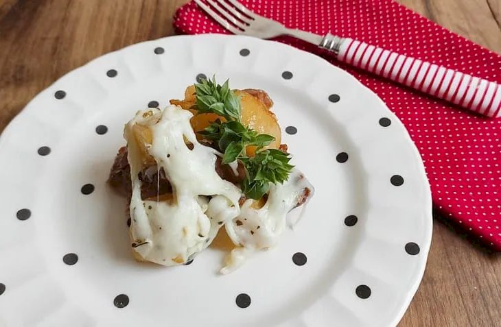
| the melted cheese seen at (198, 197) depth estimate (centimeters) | 47.0 |
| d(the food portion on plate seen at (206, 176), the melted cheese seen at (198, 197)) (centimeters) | 1.3 |
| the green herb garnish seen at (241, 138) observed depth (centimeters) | 46.9 |
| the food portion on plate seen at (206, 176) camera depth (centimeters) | 46.8 |
